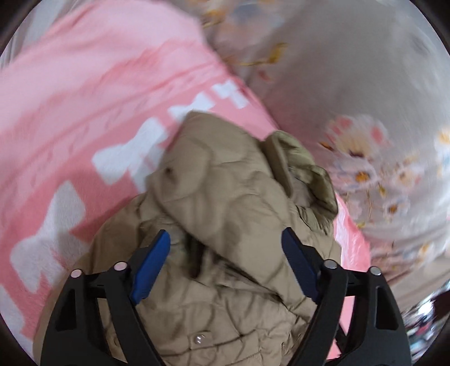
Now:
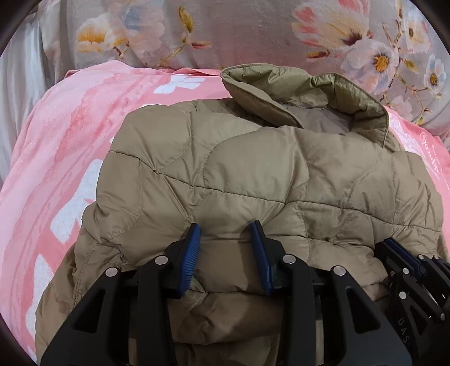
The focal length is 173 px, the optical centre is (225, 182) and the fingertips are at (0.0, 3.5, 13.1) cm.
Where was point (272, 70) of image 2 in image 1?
[298, 147]
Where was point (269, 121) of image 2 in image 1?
[275, 174]
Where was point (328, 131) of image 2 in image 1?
[298, 200]
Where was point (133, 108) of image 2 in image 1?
[192, 89]
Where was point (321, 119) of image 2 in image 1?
[299, 190]
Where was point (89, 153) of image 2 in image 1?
[144, 102]
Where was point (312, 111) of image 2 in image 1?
[298, 182]
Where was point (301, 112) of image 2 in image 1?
[291, 178]
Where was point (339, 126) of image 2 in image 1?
[305, 200]
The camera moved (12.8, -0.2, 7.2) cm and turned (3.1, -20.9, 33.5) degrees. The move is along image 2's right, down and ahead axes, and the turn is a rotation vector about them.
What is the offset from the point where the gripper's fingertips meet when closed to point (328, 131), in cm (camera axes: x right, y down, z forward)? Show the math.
In image 1: (298, 200)
Lens distortion: too large to triangulate
Estimated depth ≈ 20.7 cm
Right of the camera ≈ 14.7 cm
Down from the camera ≈ -7.3 cm
From the fingertips = (right, down, depth) − fingertips = (14.7, -7.3, 20.7) − (0.0, 3.5, 13.1) = (14.7, -10.8, 7.6) cm
Between the fingers? no
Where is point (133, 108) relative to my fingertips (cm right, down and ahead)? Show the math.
In image 1: (192, 89)
Lens distortion: too large to triangulate
Estimated depth ≈ 26.0 cm
Right of the camera ≈ -16.6 cm
Down from the camera ≈ -13.3 cm
From the fingertips = (right, down, depth) − fingertips = (-16.6, -13.3, 26.0) − (0.0, 3.5, 13.1) = (-16.6, -16.8, 12.9) cm
Between the fingers? no
